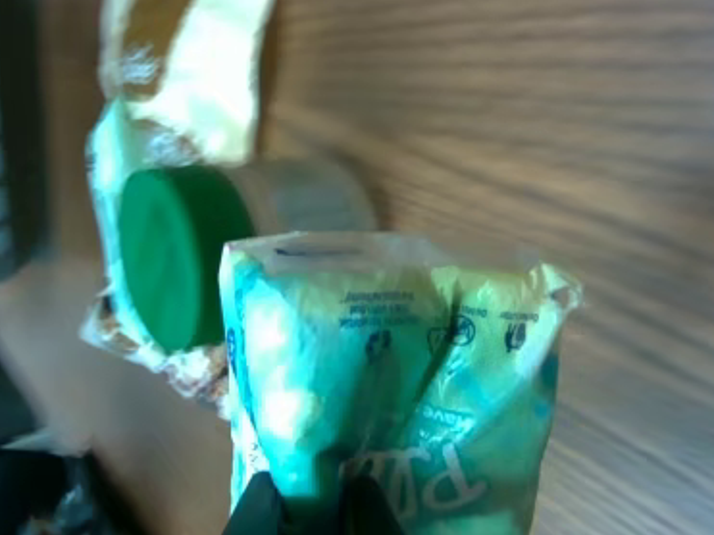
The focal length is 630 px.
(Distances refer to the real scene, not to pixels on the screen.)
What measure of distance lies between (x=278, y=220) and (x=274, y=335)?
134 millimetres

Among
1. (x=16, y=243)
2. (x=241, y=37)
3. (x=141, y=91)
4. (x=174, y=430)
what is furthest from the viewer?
(x=16, y=243)

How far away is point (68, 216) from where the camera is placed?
20.51 inches

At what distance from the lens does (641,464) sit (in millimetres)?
183

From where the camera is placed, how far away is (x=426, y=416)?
3.46 inches

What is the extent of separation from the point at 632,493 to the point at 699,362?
47 millimetres

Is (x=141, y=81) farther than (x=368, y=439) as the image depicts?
Yes

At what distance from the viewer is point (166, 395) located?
426mm

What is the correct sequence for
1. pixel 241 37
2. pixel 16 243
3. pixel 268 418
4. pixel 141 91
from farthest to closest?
pixel 16 243 > pixel 141 91 > pixel 241 37 > pixel 268 418

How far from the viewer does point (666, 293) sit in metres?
0.170

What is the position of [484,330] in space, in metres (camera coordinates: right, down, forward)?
(0.017, 0.009, 0.087)

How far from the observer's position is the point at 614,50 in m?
0.172

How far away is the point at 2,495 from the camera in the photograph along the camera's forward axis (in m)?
0.487

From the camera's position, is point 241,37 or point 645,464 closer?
point 645,464

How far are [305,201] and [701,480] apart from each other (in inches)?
5.81

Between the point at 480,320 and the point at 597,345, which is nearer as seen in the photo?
the point at 480,320

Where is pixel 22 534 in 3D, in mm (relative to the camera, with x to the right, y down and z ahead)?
(-266, 212, 479)

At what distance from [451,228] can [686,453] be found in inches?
3.89

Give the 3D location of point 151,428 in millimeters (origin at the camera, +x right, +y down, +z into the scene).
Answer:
(-154, 120, 457)

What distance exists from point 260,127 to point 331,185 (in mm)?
79

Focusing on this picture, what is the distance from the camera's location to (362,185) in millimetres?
249

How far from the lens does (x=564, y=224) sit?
19.0 centimetres

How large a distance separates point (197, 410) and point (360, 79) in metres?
0.246
